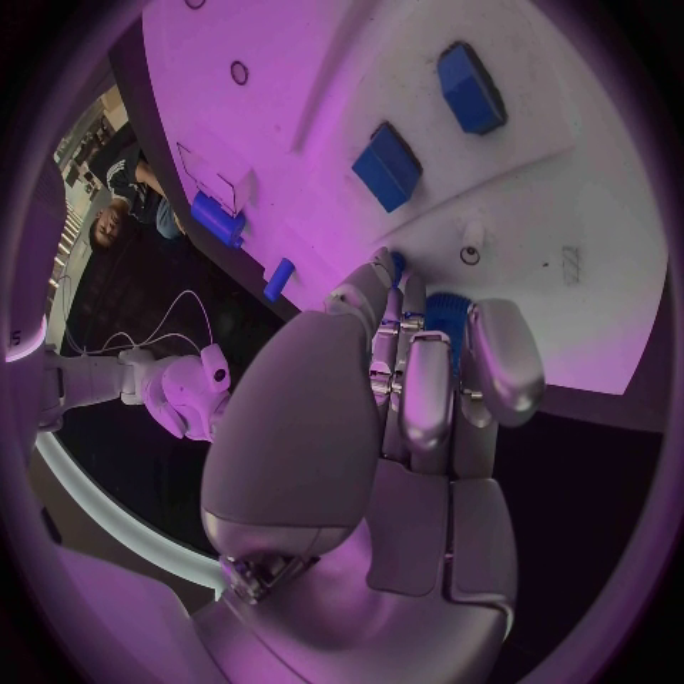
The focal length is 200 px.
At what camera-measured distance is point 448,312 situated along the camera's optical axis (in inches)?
4.85

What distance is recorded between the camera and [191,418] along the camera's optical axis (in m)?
0.242

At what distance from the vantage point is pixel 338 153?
74 mm

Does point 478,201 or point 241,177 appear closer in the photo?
point 478,201

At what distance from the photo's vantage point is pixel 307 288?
0.760 feet

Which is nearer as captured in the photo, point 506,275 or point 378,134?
point 378,134

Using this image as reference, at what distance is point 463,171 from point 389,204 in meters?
0.031

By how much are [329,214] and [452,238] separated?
0.257ft

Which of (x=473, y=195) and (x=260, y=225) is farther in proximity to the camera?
(x=260, y=225)

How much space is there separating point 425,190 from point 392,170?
0.072ft

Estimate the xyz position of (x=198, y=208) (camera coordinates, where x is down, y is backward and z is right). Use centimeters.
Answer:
(-11.5, -15.4, -15.7)

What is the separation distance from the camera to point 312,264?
0.180 meters

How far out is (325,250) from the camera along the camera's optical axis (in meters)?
0.156

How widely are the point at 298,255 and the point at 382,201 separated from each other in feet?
0.429

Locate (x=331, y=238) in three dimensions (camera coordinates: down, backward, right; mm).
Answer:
(-64, -141, -10)

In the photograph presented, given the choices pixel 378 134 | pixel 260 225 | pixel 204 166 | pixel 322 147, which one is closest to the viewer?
pixel 378 134

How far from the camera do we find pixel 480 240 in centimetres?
6.9

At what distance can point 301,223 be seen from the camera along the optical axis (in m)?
0.143

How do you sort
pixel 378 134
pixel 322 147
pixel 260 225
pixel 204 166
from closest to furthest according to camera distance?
1. pixel 378 134
2. pixel 322 147
3. pixel 204 166
4. pixel 260 225

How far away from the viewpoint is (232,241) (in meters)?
0.187

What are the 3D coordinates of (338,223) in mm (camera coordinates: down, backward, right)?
(-65, -121, -4)

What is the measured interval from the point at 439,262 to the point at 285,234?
136 millimetres
